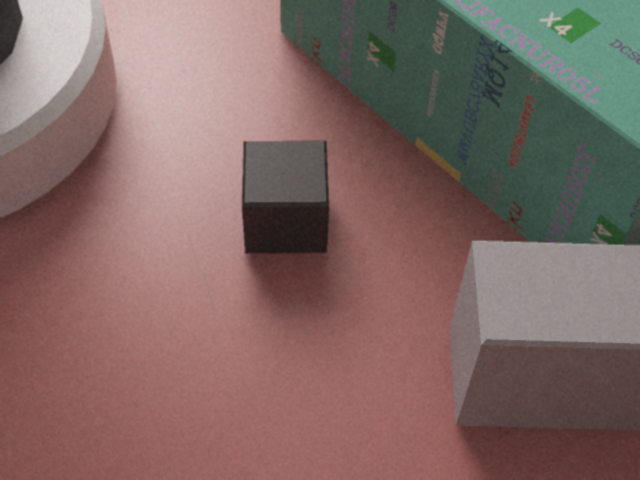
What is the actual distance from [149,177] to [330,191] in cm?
6.4

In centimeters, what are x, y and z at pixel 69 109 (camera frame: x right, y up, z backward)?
(-8.3, 4.3, -31.8)

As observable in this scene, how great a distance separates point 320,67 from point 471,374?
159mm

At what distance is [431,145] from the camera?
1.122ft

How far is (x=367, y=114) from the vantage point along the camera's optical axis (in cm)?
36.0

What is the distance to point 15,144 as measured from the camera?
30.6 cm

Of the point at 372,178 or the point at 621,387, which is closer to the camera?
the point at 621,387

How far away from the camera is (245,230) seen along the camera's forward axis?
1.016 ft

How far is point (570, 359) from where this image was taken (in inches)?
9.90

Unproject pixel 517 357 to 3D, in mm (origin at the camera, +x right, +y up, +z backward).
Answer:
(52, -31, -251)

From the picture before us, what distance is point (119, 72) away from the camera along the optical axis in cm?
37.0

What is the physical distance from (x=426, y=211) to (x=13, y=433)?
0.500 ft

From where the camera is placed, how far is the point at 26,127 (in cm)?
30.8

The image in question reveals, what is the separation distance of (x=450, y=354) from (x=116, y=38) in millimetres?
186

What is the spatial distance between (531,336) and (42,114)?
0.561ft

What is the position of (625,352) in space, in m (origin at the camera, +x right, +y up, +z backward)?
(0.079, -0.029, -0.248)

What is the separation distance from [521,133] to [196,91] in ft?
0.428

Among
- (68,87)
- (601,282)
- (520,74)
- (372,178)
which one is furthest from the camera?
(372,178)

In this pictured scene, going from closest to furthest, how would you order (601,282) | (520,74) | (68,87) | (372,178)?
(601,282), (520,74), (68,87), (372,178)

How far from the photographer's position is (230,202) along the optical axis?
1.096 ft

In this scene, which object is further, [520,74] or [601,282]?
[520,74]

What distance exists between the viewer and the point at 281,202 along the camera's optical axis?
300 millimetres

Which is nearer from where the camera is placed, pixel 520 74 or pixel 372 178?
pixel 520 74
